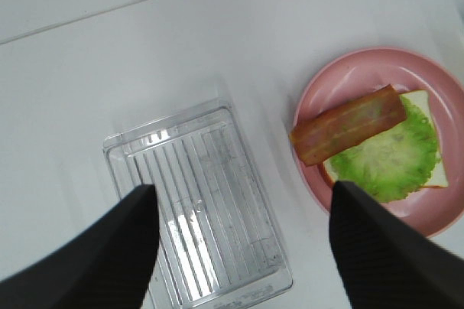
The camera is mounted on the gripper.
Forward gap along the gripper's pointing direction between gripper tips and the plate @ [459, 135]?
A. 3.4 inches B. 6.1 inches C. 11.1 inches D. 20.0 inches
C.

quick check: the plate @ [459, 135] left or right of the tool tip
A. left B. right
B.

